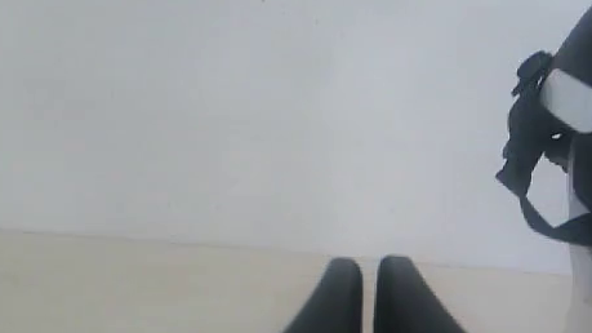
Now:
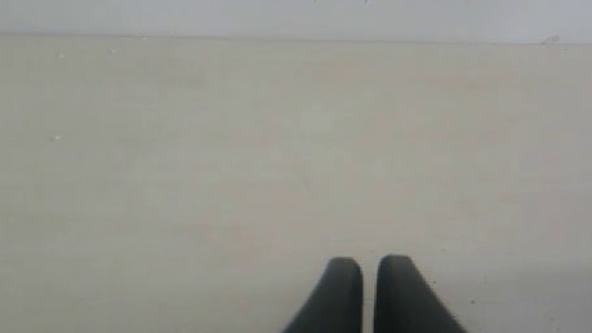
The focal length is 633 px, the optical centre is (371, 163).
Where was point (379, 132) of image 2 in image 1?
out of view
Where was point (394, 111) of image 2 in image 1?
[235, 325]
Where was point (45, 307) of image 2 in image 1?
out of view
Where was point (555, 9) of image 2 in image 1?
[394, 231]
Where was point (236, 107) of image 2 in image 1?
[68, 315]
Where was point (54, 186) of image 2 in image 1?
out of view
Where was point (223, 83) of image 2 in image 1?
[59, 286]
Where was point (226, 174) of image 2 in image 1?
out of view
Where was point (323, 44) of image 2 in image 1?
[172, 248]
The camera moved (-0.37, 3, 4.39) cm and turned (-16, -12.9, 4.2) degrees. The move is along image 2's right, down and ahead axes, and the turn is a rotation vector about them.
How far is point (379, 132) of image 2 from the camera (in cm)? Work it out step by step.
Match in image 1: out of view, so can't triangulate
Depth ≈ 54.4 cm
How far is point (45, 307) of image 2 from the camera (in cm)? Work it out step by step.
Match in image 1: out of view, so can't triangulate
Depth ≈ 35.3 cm
